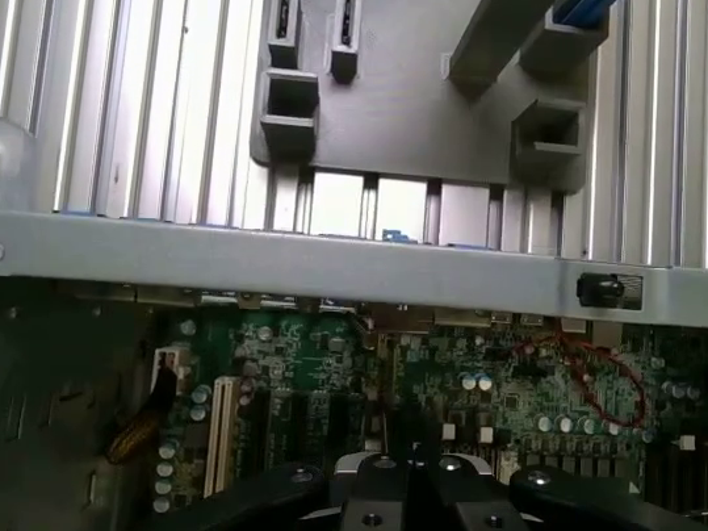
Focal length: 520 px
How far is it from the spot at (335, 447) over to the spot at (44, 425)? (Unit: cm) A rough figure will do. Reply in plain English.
The Euclidean distance from the spot at (335, 447) to the spot at (44, 425) measures 15 centimetres.
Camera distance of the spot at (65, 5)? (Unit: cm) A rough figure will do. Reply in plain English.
The distance between the lens and the spot at (65, 5) is 32 centimetres.
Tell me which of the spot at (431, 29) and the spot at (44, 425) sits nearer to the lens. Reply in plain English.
Of the spot at (431, 29) and the spot at (44, 425), the shallower in depth is the spot at (44, 425).
